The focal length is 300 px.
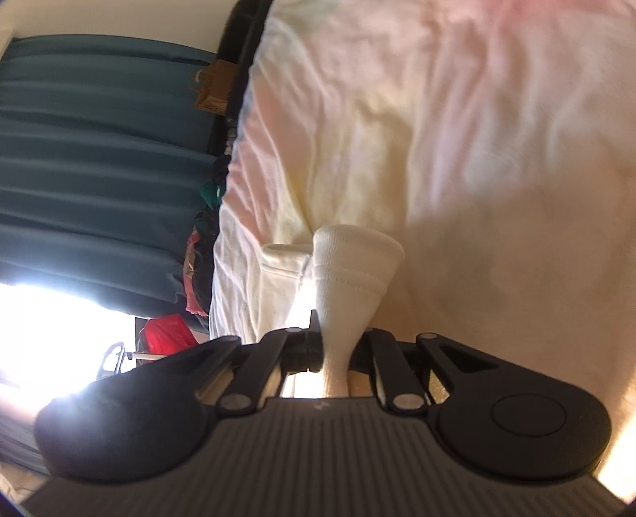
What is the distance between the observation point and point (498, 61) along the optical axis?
118 millimetres

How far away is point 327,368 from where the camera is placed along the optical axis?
99 mm

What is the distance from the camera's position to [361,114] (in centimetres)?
23.9

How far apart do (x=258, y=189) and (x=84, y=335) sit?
1804mm

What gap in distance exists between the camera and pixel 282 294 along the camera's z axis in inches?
11.82

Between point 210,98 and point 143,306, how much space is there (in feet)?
3.72

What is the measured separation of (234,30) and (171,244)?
1172 mm

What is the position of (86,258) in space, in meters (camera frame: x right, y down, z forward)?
(-1.269, 0.054, 1.206)

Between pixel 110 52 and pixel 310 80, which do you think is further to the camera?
pixel 110 52

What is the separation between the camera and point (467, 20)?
0.13 metres

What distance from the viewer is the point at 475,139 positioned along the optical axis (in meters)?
0.14

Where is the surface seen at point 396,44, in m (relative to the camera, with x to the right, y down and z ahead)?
(0.059, -0.166, 0.196)

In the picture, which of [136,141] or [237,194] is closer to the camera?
[237,194]

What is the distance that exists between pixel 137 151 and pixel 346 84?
1528 millimetres

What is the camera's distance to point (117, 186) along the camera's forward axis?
129.0 cm

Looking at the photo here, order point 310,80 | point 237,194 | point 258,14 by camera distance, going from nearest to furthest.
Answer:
1. point 310,80
2. point 237,194
3. point 258,14

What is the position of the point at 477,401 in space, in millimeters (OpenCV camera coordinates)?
(34, 34, 52)

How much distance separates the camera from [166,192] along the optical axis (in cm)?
142.4

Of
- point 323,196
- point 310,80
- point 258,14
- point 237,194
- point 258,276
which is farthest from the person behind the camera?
point 258,14

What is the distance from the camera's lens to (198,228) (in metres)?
1.39

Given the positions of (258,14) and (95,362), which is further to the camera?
(95,362)

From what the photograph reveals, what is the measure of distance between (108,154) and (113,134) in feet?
0.39

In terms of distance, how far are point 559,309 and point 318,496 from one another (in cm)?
11.7
